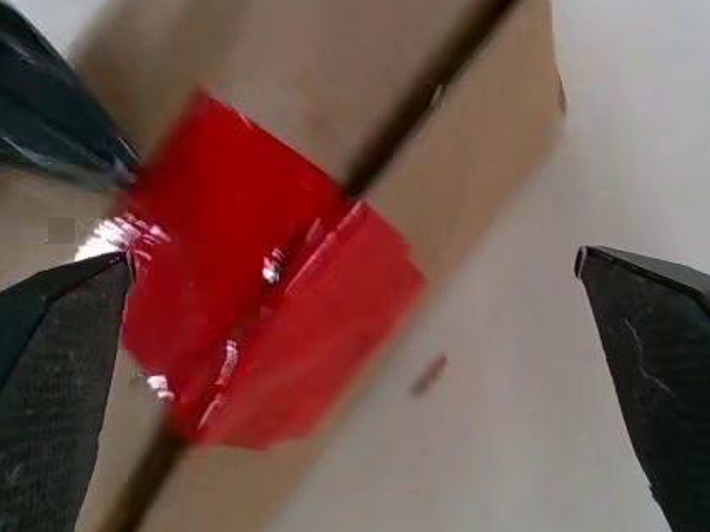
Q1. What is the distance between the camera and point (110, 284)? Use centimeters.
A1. 8.9 centimeters

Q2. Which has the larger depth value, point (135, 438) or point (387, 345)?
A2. point (387, 345)

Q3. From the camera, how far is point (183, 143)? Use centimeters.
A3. 12.4 centimeters

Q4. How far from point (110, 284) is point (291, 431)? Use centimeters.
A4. 6.3 centimeters

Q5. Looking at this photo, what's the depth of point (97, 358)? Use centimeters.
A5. 8.6 centimeters

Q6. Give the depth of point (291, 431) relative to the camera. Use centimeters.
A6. 14.0 centimeters

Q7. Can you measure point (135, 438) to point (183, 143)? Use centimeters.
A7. 5.5 centimeters

